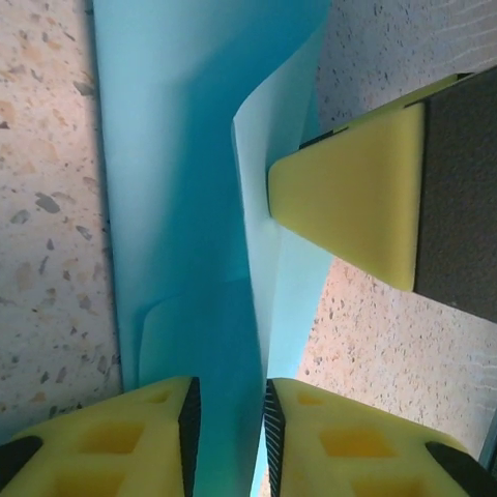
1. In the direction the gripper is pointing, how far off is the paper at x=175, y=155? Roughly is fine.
about 3 centimeters
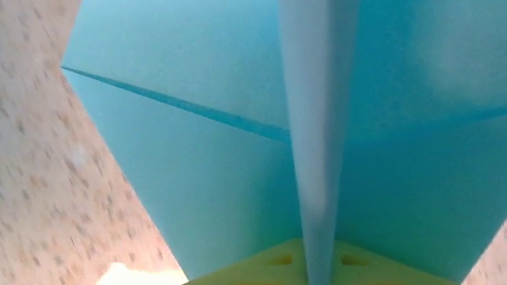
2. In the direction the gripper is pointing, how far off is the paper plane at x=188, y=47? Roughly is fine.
about 1 centimeter
